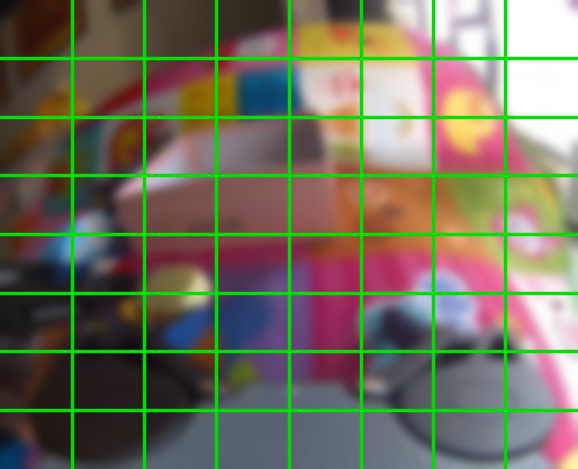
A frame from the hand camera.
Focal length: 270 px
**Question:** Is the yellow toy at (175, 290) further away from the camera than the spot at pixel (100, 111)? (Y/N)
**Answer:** N

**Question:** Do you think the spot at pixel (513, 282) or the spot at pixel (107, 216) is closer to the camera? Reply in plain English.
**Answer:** Depth-wise, of the spot at pixel (513, 282) and the spot at pixel (107, 216), the nearer is the spot at pixel (513, 282).

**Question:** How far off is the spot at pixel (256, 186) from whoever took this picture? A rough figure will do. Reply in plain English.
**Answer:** The z-distance from the camera to the spot at pixel (256, 186) is 19cm.

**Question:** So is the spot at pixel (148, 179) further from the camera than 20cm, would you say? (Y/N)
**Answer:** Y

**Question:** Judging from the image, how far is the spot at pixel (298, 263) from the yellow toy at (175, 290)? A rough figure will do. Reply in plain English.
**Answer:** From the spot at pixel (298, 263) to the yellow toy at (175, 290) it is 9cm.

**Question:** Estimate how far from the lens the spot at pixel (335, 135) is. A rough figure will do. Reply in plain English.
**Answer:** From the lens, the spot at pixel (335, 135) is about 38cm away.

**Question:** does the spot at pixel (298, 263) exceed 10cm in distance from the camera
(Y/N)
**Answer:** Y

